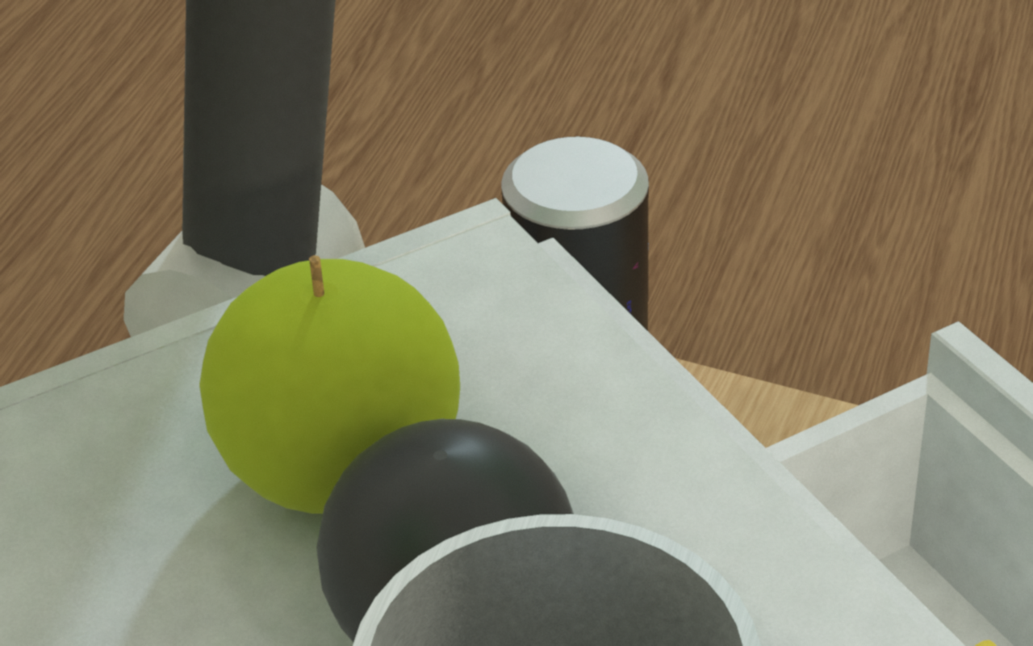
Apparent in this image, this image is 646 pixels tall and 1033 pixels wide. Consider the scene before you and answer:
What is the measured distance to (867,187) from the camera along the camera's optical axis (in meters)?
2.020

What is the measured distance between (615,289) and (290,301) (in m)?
0.293

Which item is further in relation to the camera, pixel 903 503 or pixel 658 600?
pixel 903 503

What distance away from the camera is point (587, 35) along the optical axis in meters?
2.248

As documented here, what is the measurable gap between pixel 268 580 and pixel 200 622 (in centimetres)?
1.9

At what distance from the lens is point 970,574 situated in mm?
742

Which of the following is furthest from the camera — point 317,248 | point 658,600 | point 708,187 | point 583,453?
point 708,187

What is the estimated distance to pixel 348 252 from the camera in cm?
72.1

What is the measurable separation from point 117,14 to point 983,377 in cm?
175.9

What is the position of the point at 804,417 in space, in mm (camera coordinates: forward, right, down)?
(844, 116, 38)

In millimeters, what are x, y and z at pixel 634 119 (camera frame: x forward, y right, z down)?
(2124, 120, -207)

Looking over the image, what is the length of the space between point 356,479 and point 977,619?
37.0cm

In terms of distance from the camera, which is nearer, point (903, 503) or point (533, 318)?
point (533, 318)

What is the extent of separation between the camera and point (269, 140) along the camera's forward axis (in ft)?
2.122

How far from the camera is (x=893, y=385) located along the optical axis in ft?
5.911

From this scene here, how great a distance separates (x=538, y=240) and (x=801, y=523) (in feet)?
0.871

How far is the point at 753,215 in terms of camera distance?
6.541ft

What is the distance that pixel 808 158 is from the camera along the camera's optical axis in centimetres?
206.0

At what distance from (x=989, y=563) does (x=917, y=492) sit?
39 millimetres

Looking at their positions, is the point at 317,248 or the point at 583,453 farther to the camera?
the point at 317,248

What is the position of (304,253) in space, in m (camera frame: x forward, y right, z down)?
(0.693, -0.070, -0.023)

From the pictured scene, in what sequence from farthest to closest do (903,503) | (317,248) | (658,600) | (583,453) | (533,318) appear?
1. (903,503)
2. (317,248)
3. (533,318)
4. (583,453)
5. (658,600)

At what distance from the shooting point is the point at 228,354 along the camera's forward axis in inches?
18.72
